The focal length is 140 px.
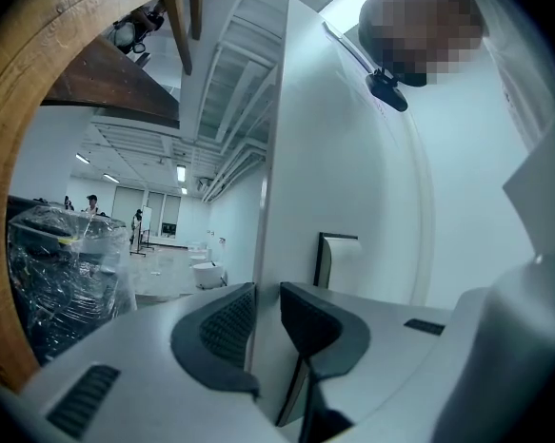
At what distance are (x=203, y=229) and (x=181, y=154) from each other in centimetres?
270.3

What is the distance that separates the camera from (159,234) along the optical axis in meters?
3.795

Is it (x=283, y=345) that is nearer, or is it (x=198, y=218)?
(x=283, y=345)

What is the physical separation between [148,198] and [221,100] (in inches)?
169.09

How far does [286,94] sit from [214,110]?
2017 millimetres

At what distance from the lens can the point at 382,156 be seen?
218 millimetres

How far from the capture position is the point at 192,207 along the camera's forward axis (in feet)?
14.042

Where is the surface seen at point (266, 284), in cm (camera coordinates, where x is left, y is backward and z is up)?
(0.8, -10.7, -4.9)

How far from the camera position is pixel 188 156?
8.003 ft

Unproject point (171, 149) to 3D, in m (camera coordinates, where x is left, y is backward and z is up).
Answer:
(1.894, -2.027, 1.292)

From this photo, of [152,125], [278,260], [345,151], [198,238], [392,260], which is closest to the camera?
[278,260]

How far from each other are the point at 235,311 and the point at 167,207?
17.300 ft

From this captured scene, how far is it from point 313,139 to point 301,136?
0.016 m

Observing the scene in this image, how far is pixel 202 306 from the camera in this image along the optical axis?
0.066 m

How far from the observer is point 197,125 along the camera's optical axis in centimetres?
140.4

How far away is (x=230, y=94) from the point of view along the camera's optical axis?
1.220 m

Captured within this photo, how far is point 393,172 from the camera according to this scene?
24.5 centimetres

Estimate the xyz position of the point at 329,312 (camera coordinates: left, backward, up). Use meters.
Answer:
(-0.027, -0.066, -0.047)

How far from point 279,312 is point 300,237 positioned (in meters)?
0.070

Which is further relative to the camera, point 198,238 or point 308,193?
point 198,238

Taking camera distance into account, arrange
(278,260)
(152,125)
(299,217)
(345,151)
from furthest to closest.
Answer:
(152,125)
(345,151)
(299,217)
(278,260)

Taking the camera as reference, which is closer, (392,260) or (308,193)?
(308,193)

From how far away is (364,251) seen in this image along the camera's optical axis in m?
0.167
